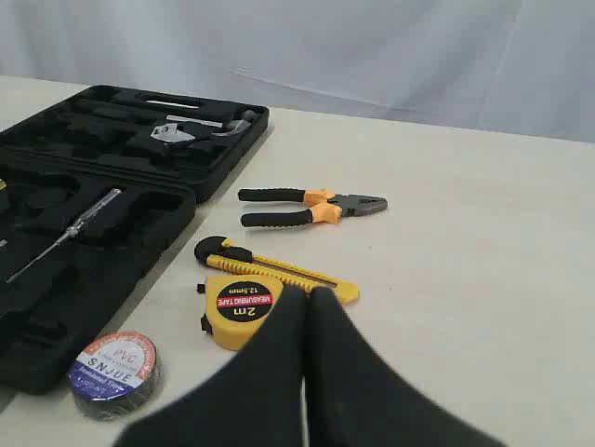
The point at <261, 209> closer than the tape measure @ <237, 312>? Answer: No
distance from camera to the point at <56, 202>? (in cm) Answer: The point at <56, 202> lies at roughly 43.3 cm from the camera.
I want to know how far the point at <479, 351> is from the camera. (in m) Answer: Measured from the camera, the point at <479, 351> is 0.326 m away.
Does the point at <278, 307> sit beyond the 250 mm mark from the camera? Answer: No
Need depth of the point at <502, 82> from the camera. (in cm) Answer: The depth of the point at <502, 82> is 78.3 cm.
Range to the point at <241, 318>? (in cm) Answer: Relative to the camera, the point at <241, 318> sits at a depth of 32.1 cm.
